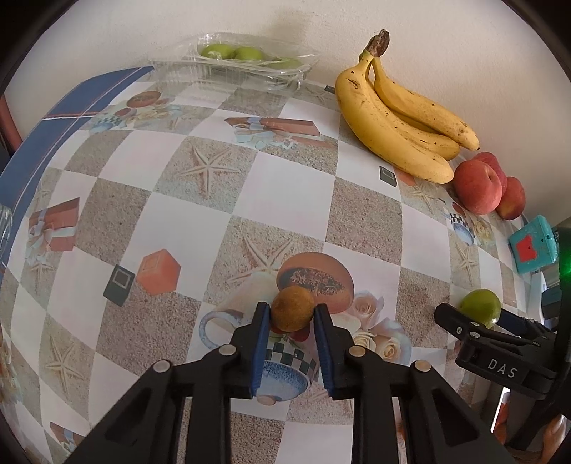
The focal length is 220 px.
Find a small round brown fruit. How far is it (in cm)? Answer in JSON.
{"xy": [293, 307], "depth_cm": 11.2}
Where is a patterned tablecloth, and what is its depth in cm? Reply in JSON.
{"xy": [178, 213], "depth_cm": 13.5}
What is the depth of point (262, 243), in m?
0.141
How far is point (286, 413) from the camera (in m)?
0.106
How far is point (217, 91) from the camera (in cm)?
20.0
